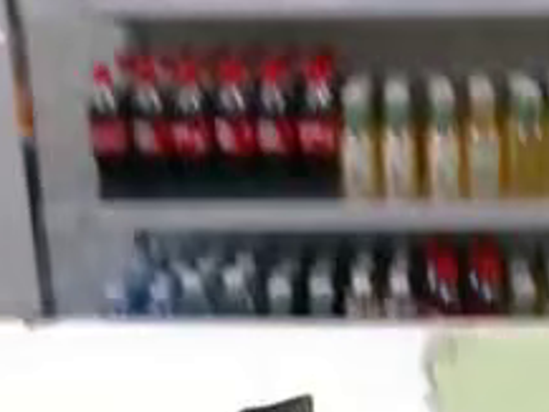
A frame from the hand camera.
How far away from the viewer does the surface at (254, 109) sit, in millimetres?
1401 mm.
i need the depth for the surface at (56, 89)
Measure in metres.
1.555 m.
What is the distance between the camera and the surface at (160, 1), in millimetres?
1329 mm.
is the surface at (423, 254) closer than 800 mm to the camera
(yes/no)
No.
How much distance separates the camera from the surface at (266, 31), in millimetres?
1550 mm.
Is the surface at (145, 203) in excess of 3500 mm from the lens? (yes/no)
No.
